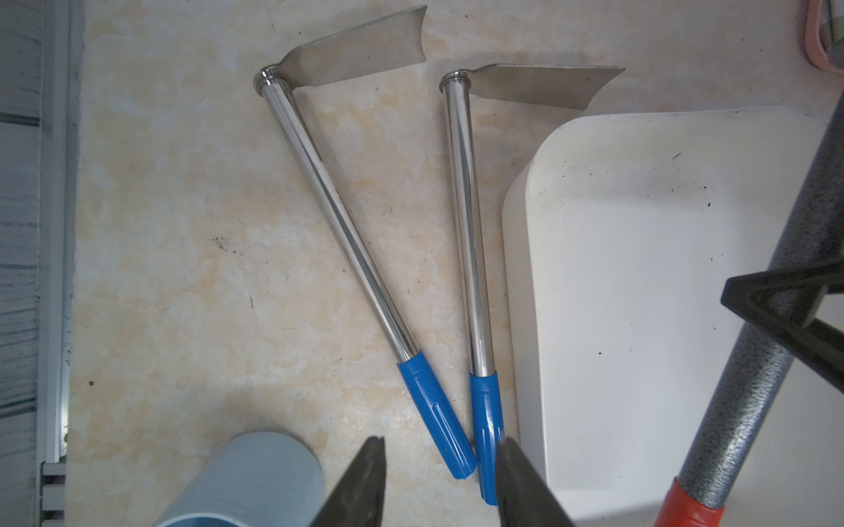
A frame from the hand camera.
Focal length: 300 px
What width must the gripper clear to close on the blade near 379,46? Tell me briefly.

Somewhere near 1.6 inches.

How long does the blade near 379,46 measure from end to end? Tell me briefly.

Estimated 4.3 inches.

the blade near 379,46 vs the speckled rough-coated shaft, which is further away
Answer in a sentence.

The more distant is the blade.

